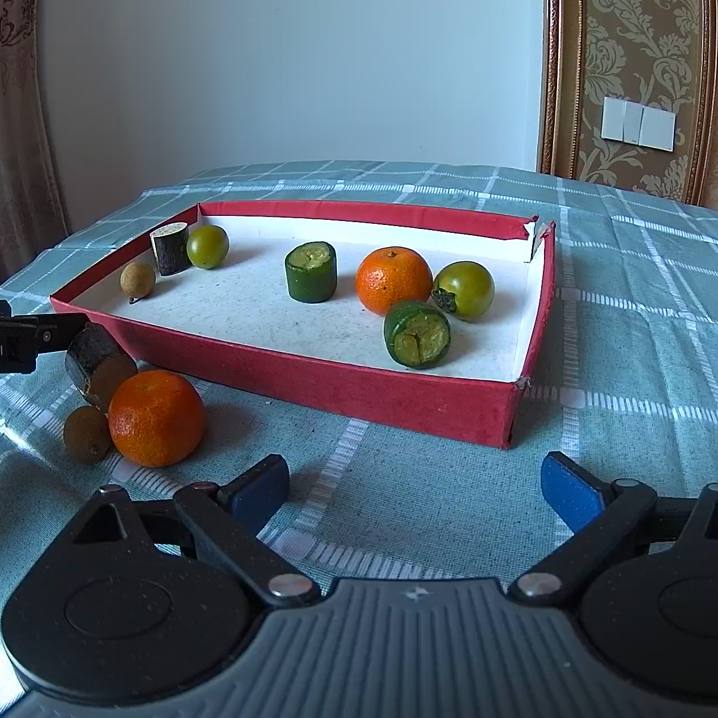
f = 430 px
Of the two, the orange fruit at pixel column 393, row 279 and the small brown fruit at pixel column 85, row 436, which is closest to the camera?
the small brown fruit
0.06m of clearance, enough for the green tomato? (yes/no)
yes
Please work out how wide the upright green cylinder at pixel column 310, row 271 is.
~0.031m
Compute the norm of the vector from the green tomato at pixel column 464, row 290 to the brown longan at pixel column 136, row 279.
~0.229m
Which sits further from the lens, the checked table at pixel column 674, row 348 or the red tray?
the checked table
